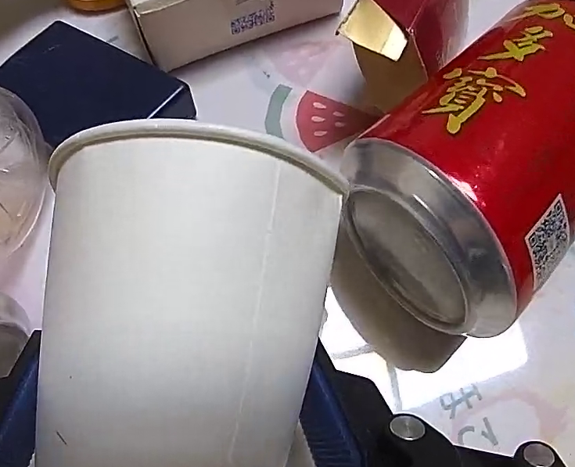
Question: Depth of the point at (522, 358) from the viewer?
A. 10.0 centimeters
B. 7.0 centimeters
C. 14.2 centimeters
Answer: C

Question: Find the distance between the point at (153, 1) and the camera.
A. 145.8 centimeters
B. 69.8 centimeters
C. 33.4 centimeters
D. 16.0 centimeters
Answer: D

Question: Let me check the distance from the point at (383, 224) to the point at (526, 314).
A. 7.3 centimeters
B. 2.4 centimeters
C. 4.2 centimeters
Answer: A

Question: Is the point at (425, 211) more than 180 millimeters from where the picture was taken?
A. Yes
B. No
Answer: B

